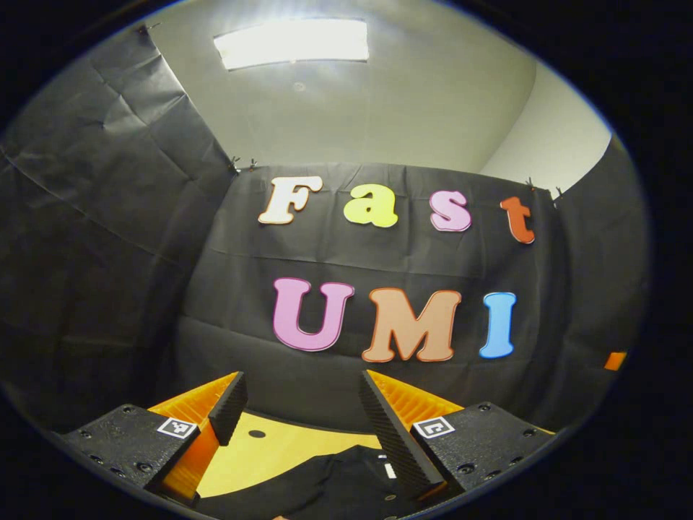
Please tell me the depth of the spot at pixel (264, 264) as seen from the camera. around 88.6 cm
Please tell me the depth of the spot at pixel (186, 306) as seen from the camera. around 81.1 cm
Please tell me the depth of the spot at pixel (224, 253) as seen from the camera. around 93.1 cm
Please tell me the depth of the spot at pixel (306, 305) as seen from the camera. around 80.0 cm
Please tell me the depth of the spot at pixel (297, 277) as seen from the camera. around 85.0 cm
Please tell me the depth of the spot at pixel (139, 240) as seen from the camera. around 54.5 cm
